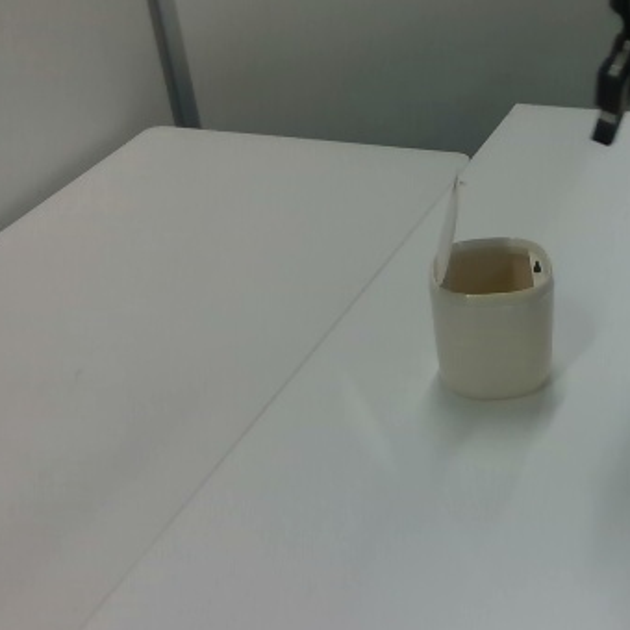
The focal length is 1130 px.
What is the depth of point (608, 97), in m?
1.055
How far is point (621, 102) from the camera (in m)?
1.047
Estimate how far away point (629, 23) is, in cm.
100.2
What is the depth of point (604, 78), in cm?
101.5
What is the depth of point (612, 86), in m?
1.021
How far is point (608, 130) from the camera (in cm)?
108.8
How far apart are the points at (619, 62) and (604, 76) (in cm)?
1.8
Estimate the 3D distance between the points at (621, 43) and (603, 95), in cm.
5.6
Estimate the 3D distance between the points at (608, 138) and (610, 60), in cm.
8.0
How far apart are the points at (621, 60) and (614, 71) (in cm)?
1.3
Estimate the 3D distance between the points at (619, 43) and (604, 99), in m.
0.059
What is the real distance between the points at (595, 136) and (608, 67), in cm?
9.8
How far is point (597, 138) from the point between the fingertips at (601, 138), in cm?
0.7
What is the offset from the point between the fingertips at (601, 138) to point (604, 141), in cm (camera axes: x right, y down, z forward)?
0.3, 0.5, -0.7
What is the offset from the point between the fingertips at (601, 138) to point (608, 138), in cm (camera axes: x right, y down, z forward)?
0.6, 0.3, -1.1
